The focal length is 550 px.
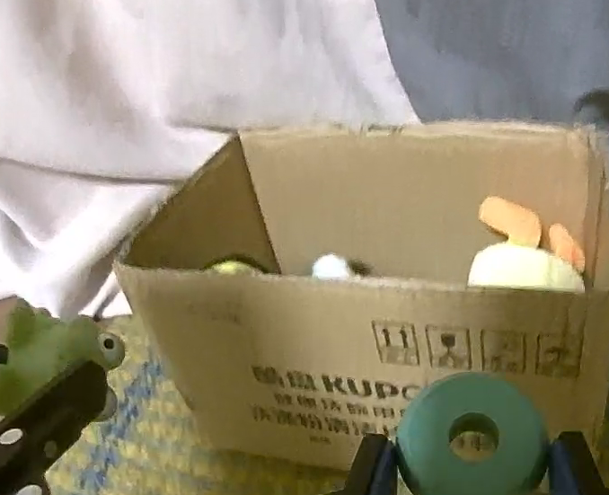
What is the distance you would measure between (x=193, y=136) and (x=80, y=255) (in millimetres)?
145

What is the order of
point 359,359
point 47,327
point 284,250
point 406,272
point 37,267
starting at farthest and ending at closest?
point 37,267 → point 284,250 → point 406,272 → point 359,359 → point 47,327

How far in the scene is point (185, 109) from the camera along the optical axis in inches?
17.72

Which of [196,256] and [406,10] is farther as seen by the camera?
[406,10]

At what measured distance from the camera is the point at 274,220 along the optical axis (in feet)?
1.312

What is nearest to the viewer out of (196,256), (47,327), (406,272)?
(47,327)

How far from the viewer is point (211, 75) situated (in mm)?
411

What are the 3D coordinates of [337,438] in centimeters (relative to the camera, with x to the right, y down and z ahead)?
(1.4, 10.0, 28.0)

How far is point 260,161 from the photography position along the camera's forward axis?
375mm

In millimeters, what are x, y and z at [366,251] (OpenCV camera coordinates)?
(43, 3, 383)

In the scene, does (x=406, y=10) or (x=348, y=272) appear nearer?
(x=348, y=272)

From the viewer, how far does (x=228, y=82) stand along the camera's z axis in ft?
1.351

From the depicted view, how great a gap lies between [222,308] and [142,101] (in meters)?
0.283

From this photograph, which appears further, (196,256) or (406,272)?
(406,272)

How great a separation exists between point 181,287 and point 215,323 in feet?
0.075

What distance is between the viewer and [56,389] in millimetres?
148

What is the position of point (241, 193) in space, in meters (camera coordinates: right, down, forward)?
(-0.044, -0.036, 0.375)

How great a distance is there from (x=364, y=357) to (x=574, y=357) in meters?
0.087

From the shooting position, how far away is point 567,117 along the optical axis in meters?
0.347

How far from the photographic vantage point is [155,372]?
427 millimetres

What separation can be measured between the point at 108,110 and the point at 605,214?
0.382m

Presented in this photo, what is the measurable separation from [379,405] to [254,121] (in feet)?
0.905

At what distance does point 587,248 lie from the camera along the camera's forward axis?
11.58 inches
